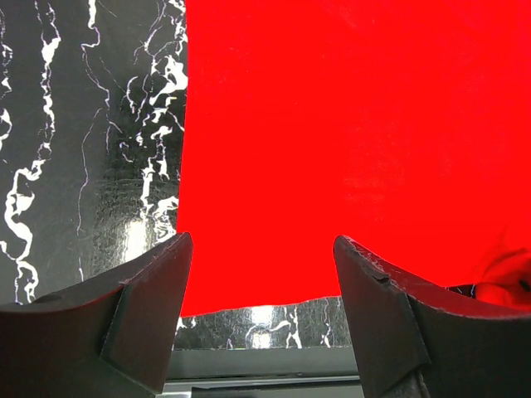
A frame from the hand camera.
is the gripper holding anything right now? it doesn't seem to be gripping anything, its two fingers are apart over the table.
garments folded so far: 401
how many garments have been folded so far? 401 garments
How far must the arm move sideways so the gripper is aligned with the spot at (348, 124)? 98 millimetres to the right
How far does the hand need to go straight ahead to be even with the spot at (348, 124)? 238 millimetres
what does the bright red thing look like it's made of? fabric
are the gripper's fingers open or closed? they're open, with a wide gap between them.
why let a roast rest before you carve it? resting helps the meat hold on to its juices so it stays moist when sliced.
